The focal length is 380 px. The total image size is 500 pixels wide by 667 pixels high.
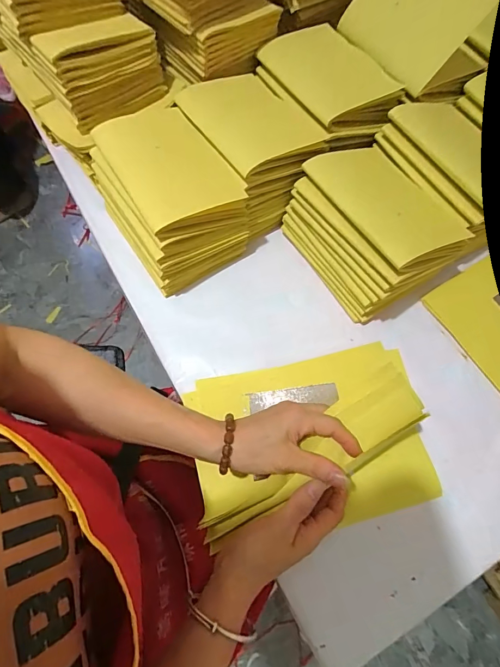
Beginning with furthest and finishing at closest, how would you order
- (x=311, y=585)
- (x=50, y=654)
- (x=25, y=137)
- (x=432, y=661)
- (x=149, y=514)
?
(x=25, y=137) → (x=432, y=661) → (x=149, y=514) → (x=311, y=585) → (x=50, y=654)

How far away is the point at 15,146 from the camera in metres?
1.763

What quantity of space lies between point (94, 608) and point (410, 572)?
29.2cm

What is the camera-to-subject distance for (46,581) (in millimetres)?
166

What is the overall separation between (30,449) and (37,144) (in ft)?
6.518

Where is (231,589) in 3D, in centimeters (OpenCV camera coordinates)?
(-1.4, 19.6, 29.3)

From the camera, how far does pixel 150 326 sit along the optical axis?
17.56 inches

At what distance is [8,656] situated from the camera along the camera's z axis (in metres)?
0.144

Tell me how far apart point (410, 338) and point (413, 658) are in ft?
3.659

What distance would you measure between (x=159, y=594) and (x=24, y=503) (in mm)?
248

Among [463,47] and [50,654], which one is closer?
[50,654]

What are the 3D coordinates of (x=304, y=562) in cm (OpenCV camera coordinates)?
(5.2, 21.9, 36.7)

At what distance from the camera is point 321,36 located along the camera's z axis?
511 mm

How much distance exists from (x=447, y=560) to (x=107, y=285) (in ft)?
4.616

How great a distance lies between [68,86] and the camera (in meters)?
0.407

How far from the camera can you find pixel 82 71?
0.406 metres

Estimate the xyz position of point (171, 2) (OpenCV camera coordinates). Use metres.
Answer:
(-0.087, -0.366, 0.423)

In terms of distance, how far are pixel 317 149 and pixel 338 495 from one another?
0.360m

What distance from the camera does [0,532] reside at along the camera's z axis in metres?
0.160

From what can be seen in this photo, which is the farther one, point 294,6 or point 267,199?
point 294,6

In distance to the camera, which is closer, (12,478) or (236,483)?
(12,478)

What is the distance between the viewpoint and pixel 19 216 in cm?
162.4

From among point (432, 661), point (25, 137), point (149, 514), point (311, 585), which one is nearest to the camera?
point (311, 585)
